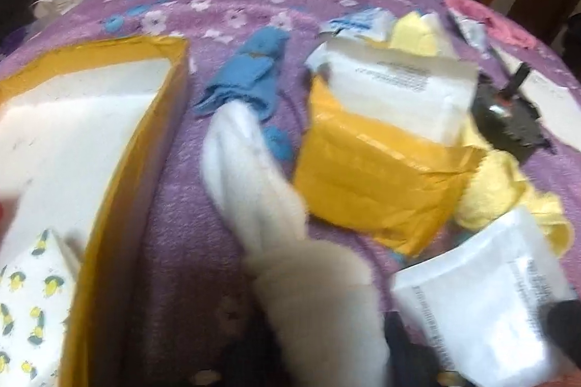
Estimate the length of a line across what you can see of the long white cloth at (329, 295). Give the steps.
True span: about 3.8 cm
Opposite edges: (269, 320), (372, 279)
Apparent span = sqrt((372 - 269)^2 + (320 - 279)^2) = 111 px
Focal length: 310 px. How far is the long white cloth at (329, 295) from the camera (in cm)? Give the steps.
Distance from the camera = focal length * true span / apparent span = 310 * 3.8 / 111 = 10.6 cm
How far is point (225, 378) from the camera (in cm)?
7.7
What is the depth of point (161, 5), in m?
0.189
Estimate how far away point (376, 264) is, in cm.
14.8
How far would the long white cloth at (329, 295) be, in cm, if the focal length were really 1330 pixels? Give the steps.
Distance from the camera = focal length * true span / apparent span = 1330 * 3.8 / 111 = 45.5 cm
